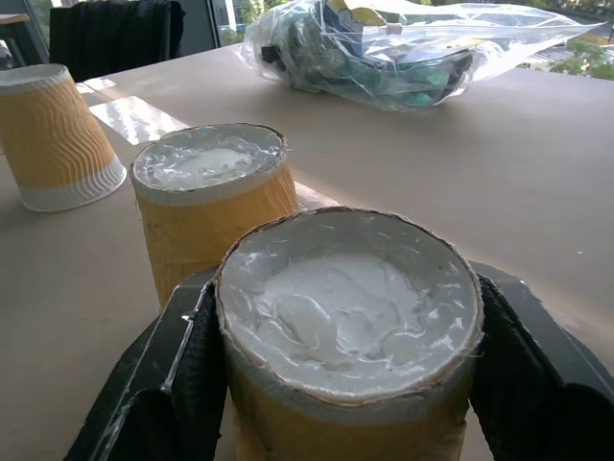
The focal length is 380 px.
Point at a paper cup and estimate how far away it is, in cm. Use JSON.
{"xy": [64, 165], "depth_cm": 25.3}
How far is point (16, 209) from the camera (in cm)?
27.6
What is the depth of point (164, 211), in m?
0.119
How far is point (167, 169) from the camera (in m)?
0.126
